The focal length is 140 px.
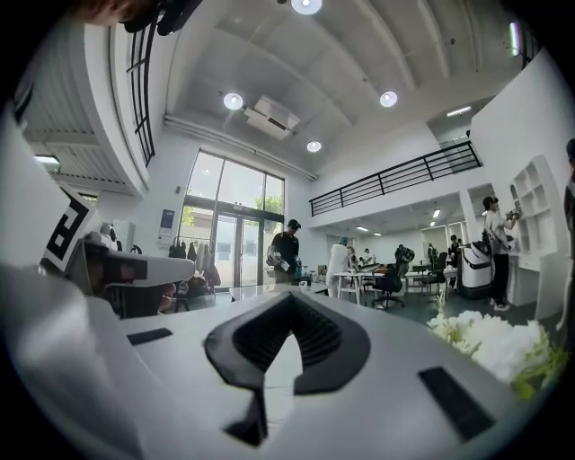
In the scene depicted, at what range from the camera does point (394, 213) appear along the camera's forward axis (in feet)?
12.473

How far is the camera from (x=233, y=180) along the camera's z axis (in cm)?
447.4

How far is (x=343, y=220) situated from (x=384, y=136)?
11.287ft

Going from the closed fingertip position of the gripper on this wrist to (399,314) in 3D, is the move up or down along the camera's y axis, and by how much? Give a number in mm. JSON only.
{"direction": "down", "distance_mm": 1472}

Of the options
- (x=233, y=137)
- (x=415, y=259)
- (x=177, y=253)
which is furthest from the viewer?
(x=415, y=259)

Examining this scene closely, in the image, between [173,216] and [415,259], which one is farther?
[415,259]

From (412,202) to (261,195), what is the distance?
5.007 meters

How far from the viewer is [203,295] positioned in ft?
9.989

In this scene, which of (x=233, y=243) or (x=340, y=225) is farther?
(x=340, y=225)

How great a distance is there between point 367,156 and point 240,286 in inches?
247.66

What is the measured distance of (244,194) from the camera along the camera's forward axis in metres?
4.694

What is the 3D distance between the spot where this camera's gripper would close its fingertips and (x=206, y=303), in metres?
3.596

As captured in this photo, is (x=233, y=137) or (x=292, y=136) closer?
(x=233, y=137)

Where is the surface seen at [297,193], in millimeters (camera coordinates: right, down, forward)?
(326, -1506, 5944)

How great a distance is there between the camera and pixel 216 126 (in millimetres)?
3855

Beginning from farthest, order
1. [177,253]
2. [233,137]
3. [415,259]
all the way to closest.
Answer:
[415,259], [233,137], [177,253]

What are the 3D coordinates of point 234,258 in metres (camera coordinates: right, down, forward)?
(-1.781, 0.995, 4.114)

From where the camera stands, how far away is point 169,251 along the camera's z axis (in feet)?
8.872

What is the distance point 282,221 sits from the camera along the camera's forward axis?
5.546m

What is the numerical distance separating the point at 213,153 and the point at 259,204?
253.1cm

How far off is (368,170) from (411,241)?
4.327 metres

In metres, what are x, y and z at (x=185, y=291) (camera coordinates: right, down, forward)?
(-2.587, 1.586, 2.671)

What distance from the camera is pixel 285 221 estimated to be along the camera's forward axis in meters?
5.472

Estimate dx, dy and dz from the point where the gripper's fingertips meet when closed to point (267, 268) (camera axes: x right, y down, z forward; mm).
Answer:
(-831, 1425, 4636)

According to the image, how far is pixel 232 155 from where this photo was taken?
14.473ft

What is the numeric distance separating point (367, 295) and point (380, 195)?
293.5 centimetres

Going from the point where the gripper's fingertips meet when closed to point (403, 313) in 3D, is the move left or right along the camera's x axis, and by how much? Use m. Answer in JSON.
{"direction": "right", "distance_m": 2.006}
